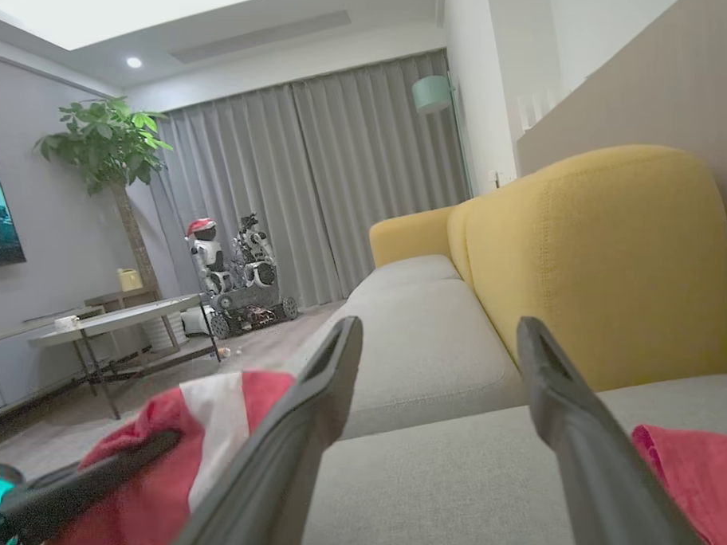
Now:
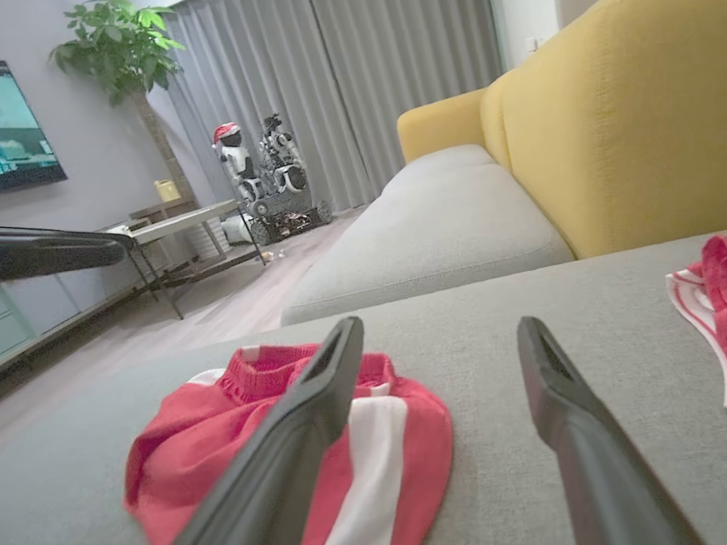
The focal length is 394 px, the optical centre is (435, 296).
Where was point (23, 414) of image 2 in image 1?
out of view
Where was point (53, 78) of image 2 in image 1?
[34, 164]
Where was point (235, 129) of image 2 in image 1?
[211, 224]
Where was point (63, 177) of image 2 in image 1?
[21, 259]
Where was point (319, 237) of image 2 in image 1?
[281, 333]
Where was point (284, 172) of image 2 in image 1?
[254, 268]
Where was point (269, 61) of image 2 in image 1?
[253, 167]
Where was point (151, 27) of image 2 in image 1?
[142, 128]
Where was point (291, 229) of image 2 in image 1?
[253, 324]
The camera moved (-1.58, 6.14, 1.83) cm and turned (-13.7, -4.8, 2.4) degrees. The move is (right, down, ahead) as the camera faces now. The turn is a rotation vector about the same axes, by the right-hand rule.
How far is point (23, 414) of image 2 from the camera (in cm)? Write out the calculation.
Match in image 1: out of view, so can't triangulate
Estimated depth ≈ 145.9 cm
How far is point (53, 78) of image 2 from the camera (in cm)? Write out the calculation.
Match in image 1: (34, 164)
Lens distortion: too large to triangulate
Estimated depth ≈ 242.1 cm
